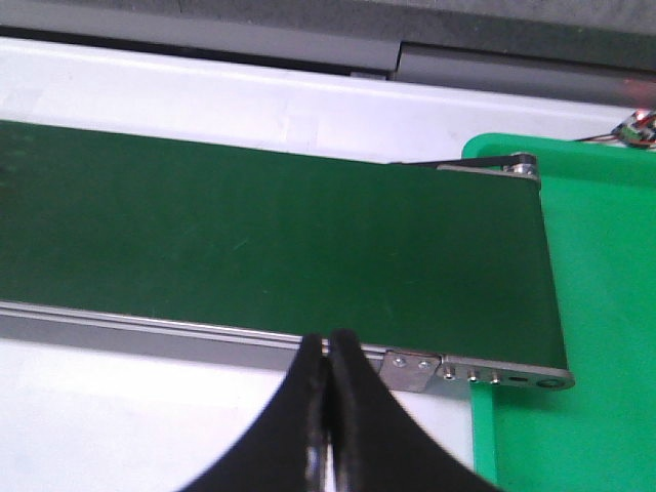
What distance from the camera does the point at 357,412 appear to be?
79 mm

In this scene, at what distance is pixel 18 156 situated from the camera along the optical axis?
0.375m

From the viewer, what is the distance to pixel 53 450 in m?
0.331

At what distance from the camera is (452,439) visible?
1.132ft

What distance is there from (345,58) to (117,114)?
239 millimetres

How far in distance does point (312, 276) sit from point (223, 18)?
0.309 meters

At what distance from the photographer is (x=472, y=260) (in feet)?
1.135

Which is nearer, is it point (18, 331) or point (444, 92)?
point (18, 331)

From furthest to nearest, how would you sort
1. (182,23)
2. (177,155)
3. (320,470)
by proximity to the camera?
(182,23)
(177,155)
(320,470)

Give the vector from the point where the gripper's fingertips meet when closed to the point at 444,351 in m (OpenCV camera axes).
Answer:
(0.070, 0.039, 0.192)

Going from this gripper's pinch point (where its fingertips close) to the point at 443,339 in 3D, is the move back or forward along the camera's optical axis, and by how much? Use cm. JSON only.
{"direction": "forward", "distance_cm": 19.6}

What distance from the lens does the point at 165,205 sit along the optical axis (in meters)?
0.358

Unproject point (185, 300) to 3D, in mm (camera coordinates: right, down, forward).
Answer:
(-88, 42, 320)

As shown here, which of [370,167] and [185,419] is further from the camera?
[370,167]

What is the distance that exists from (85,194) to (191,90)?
0.201m

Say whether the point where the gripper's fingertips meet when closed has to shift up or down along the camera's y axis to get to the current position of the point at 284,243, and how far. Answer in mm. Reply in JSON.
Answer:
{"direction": "up", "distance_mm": 26}

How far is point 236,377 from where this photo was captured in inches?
14.45

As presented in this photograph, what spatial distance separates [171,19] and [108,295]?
32.4cm

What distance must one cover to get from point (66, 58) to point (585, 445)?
1.915 feet

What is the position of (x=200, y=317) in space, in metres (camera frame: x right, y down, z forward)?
(-0.077, 0.052, 0.314)

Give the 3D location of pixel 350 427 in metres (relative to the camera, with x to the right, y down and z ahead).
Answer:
(0.004, 0.029, 0.076)

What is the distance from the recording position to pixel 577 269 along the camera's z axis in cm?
42.6

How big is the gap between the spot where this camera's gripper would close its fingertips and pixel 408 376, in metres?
0.235

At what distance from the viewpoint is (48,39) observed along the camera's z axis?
0.552 metres

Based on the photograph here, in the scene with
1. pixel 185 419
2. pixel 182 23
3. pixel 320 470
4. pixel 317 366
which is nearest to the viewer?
pixel 320 470

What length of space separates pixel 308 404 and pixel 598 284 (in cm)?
40.7

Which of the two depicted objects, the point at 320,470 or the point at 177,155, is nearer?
the point at 320,470
